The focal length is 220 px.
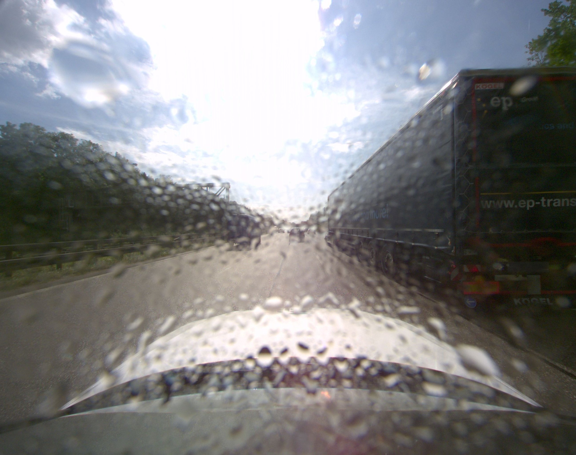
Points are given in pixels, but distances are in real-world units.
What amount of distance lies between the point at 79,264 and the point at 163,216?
54.4 metres

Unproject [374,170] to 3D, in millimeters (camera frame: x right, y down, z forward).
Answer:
(2742, -1834, 7134)

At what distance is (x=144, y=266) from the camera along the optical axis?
8850 mm

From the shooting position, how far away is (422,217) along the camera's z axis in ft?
14.7

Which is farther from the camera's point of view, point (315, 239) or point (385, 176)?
point (315, 239)

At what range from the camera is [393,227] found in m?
5.80

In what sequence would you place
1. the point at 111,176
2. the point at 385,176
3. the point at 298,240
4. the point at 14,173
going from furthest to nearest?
1. the point at 111,176
2. the point at 14,173
3. the point at 298,240
4. the point at 385,176

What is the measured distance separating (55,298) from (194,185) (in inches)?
1078

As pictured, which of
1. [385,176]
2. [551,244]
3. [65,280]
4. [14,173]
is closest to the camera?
[551,244]

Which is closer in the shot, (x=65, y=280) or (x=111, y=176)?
(x=65, y=280)

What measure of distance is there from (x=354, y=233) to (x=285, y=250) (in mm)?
5977

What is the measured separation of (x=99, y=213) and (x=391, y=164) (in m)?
54.6

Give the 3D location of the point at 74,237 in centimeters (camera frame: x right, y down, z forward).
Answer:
(-3167, 162, 3140)

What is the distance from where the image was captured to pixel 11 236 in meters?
25.4

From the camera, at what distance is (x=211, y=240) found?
21455 millimetres

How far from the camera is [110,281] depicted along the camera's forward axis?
6.50m

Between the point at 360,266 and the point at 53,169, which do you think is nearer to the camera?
the point at 360,266

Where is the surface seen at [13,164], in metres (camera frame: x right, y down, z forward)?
(-35.44, -7.68, 27.38)

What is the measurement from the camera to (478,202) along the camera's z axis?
3.17m

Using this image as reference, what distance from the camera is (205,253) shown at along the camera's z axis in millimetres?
13376

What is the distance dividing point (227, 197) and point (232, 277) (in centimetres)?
2512

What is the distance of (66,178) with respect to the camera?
1204 inches

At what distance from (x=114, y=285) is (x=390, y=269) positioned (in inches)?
309
